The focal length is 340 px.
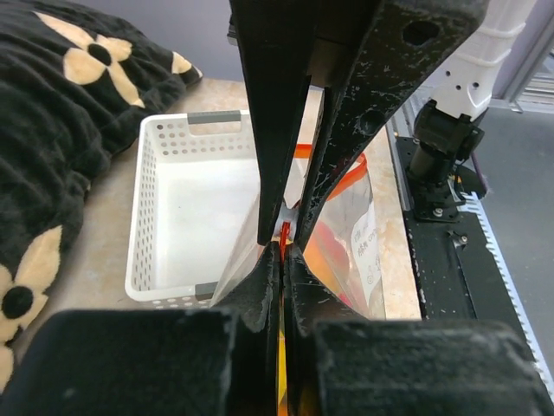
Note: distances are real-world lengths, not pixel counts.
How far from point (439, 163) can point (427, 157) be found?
0.064 ft

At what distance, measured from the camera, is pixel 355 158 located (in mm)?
115

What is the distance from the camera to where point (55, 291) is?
0.40 meters

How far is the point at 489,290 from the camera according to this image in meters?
0.43

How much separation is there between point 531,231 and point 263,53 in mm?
574

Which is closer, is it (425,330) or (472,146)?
(425,330)

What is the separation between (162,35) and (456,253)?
2.321 ft

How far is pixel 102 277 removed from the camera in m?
0.41

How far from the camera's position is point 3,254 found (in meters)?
0.31

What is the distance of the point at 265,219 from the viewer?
0.460ft

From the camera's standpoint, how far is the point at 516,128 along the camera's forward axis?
0.69 meters

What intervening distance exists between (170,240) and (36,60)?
26.3 centimetres

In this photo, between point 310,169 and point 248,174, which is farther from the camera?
point 248,174

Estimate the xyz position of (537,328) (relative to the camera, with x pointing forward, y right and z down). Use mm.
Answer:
(407, 312, 145)

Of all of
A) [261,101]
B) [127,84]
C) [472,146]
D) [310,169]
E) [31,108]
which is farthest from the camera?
[127,84]

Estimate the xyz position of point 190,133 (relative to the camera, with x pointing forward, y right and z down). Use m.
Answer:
(0.519, -0.139, -0.115)

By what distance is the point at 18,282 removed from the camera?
0.32 meters

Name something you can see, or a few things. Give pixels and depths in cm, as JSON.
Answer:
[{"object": "white lattice basket", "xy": [186, 208], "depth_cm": 49.1}, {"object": "red-orange zipper", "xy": [283, 236], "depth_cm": 14.2}]
